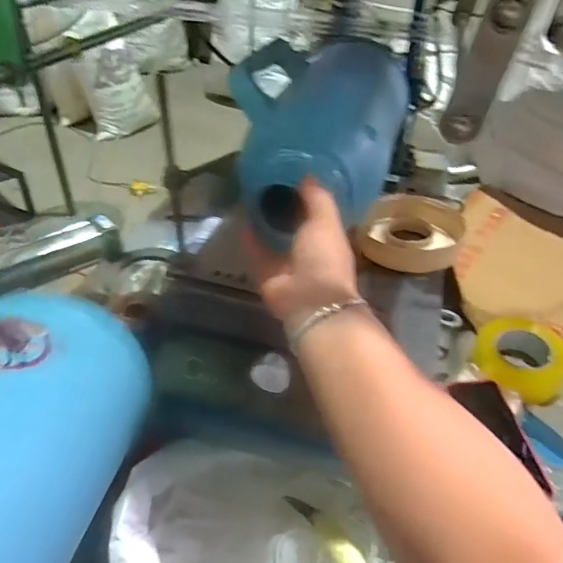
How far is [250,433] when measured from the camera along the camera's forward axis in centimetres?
73.4

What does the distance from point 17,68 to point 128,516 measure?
1.688 feet

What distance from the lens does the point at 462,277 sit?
3.131ft

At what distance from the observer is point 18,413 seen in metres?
0.26

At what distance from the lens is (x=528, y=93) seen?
106.2 centimetres

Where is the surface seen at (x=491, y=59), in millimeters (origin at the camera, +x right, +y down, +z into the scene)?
(131, -139, 311)

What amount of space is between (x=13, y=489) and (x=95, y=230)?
59.8 cm

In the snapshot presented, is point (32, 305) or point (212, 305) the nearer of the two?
point (32, 305)

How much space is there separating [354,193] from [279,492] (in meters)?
0.49

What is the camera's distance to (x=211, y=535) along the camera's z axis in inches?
27.72

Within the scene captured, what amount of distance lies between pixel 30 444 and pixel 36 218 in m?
2.10

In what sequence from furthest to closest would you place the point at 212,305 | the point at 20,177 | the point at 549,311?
the point at 20,177
the point at 549,311
the point at 212,305

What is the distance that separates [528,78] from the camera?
1.05m

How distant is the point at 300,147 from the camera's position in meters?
0.48

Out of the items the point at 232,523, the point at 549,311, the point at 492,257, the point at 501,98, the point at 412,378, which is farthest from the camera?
the point at 501,98

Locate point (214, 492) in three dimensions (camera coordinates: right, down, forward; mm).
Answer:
(-96, 303, 714)

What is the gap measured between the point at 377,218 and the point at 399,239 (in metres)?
0.05

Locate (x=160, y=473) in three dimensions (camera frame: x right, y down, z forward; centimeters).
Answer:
(-16.4, 26.0, 67.5)

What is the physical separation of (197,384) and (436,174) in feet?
2.23

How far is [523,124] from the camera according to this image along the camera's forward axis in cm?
111.7

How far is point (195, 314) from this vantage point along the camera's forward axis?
641 mm

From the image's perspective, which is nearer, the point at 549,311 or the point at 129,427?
the point at 129,427

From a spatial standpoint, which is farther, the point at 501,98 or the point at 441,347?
the point at 501,98
